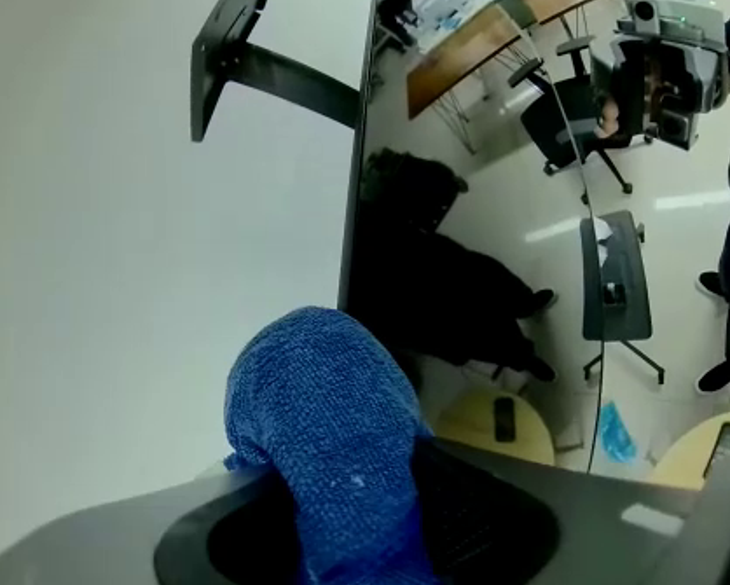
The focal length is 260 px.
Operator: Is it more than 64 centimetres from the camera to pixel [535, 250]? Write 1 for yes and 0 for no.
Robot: 1
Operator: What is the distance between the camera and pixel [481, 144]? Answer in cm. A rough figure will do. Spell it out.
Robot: one hundred ninety-eight centimetres
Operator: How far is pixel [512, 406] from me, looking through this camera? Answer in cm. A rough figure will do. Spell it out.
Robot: eighty-five centimetres
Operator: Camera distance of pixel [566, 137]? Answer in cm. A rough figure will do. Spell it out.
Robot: ninety-three centimetres
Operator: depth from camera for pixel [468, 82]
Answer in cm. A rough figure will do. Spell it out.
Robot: two hundred fifteen centimetres
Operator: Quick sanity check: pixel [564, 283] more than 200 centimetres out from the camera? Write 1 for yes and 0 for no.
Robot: 0
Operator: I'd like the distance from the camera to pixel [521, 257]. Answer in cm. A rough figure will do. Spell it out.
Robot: one hundred fifty-nine centimetres
